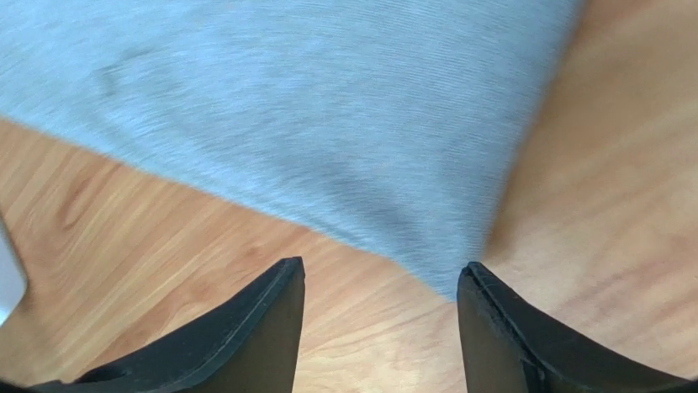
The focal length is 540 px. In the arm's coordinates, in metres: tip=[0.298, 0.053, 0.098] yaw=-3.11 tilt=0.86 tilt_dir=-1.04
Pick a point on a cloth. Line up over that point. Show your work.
Cloth: at (298, 56)
Where the gripper would land: (478, 226)
Error right in the picture ≈ -0.087 m
Error up in the picture ≈ 0.072 m
Picture right, in the arm's axes = (cos(yaw), sin(yaw)) = (cos(-3.11), sin(-3.11)) = (-1.000, -0.032)
Picture up, in the arm's axes = (-sin(yaw), cos(yaw)) = (0.032, -1.000)
Move = error right × picture right + error up × picture up = -0.087 × (-1.000, -0.032) + 0.072 × (0.032, -1.000) = (0.089, -0.069) m
Target = tip + move = (0.298, 0.053) + (0.089, -0.069) = (0.387, -0.016) m
Length of the move = √(0.089² + (-0.069)²) = 0.113 m
Lined up already (within 0.02 m)? 0.113 ≥ 0.02, so no
